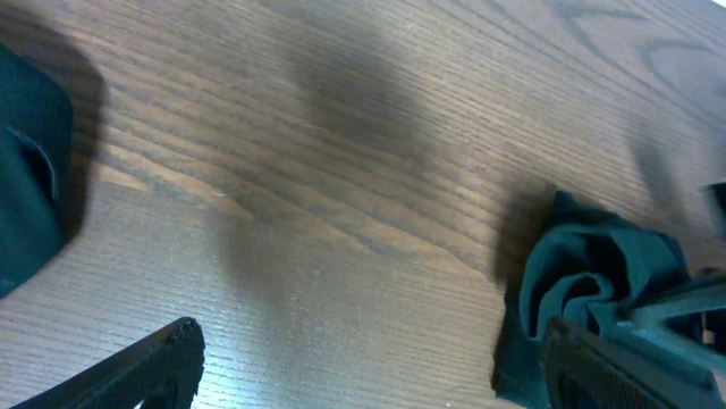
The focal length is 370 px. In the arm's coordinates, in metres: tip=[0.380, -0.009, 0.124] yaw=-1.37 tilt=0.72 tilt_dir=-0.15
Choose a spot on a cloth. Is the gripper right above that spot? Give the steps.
Cloth: at (36, 111)
Where the gripper would land: (300, 306)
Offset right in the picture ≈ -0.126 m
Offset up in the picture ≈ 0.086 m
Picture right, in the arm's axes = (cos(yaw), sin(yaw)) = (cos(-1.37), sin(-1.37)) = (0.199, -0.980)
Picture up, in the arm's axes = (-sin(yaw), cos(yaw)) = (0.980, 0.199)
Move = offset right × picture right + offset up × picture up = -0.126 × (0.199, -0.980) + 0.086 × (0.980, 0.199) = (0.059, 0.141) m
Target = tip + move = (0.380, -0.009) + (0.059, 0.141) = (0.439, 0.132) m
Distance to move = √(0.059² + 0.141²) = 0.153 m
Lined up (within 0.02 m)? 0.153 ≥ 0.02, so no
